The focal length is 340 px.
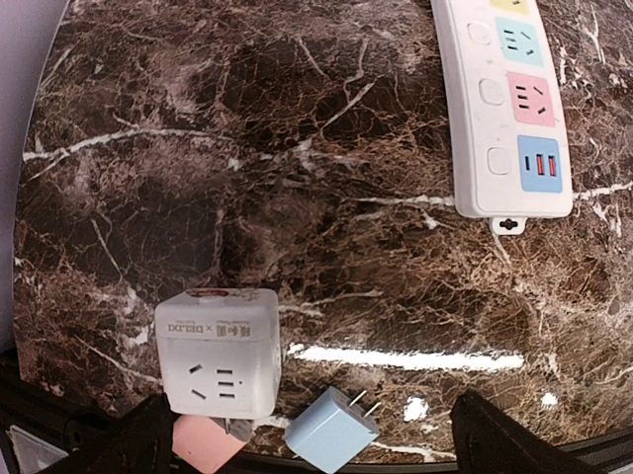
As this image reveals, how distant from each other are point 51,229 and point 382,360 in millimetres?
250

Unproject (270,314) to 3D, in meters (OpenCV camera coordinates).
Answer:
(-0.018, 0.036, 0.156)

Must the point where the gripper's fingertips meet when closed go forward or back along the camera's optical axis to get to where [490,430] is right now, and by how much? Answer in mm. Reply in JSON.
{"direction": "back", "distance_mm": 23}

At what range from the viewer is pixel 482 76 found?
0.166 meters

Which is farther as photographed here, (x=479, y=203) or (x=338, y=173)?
(x=338, y=173)

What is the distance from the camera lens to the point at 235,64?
0.197 metres

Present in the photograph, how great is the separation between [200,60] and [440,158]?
16.9 centimetres

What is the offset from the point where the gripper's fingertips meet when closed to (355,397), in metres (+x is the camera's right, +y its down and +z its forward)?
(0.028, 0.049, 0.109)

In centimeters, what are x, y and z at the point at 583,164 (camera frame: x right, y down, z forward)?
(21.0, -5.7, 19.6)

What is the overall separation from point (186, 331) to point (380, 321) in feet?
0.376

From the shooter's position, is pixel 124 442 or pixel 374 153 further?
pixel 374 153

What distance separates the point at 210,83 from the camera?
198 mm

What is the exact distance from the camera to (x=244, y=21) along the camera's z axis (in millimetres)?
196

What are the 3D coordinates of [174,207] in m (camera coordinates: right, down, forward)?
(-0.083, -0.019, 0.200)

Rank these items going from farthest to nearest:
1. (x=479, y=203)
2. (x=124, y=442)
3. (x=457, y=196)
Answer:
(x=457, y=196), (x=479, y=203), (x=124, y=442)

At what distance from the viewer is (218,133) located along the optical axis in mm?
198

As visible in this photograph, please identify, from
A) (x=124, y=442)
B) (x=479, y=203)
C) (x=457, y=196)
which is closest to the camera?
(x=124, y=442)

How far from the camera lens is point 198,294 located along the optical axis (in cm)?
17.4

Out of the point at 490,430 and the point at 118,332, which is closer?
the point at 490,430

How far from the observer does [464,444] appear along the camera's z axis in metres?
0.082

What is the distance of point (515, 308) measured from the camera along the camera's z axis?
19.9 cm

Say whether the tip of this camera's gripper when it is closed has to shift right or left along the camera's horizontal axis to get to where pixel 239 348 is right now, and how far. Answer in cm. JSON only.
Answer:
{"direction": "left", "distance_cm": 3.3}

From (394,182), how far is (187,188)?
12.6 centimetres

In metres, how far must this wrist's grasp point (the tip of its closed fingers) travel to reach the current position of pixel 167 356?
0.085

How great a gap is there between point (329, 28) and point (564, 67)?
0.627ft

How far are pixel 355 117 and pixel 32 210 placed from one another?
247 mm

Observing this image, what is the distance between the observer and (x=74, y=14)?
197 millimetres
